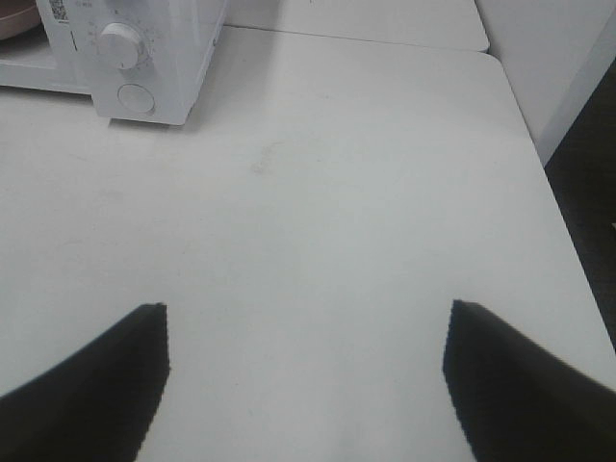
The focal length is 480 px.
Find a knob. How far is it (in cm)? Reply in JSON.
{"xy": [122, 43], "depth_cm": 41.6}
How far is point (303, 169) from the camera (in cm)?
49.1
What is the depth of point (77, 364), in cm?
8.7
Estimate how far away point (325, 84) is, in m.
0.597
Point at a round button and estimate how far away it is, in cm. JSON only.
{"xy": [137, 98], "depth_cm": 47.6}
